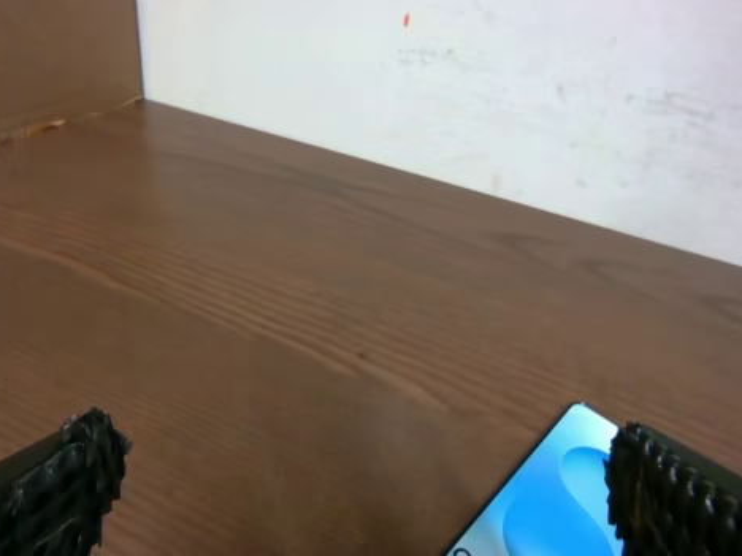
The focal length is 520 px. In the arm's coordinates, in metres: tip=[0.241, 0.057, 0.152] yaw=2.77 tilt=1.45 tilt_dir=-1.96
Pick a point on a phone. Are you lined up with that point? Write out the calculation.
Phone: pixel (541, 517)
Where the gripper would land, going straight down: below the picture
Offset right in the picture ≈ 0.116 m
Offset up in the picture ≈ 0.090 m
Picture right, in the arm's axes = (cos(yaw), sin(yaw)) = (cos(2.77), sin(2.77)) = (-0.932, 0.363)
Picture up, in the arm's axes = (-sin(yaw), cos(yaw)) = (-0.363, -0.932)
Move = offset right × picture right + offset up × picture up = 0.116 × (-0.932, 0.363) + 0.090 × (-0.363, -0.932) = (-0.141, -0.042) m
Goal = tip + move = (0.241, 0.057) + (-0.141, -0.042) = (0.100, 0.015) m
Length of the move = √((-0.141)² + (-0.042)²) = 0.147 m
Lined up (within 0.02 m)? 0.147 ≥ 0.02, so no
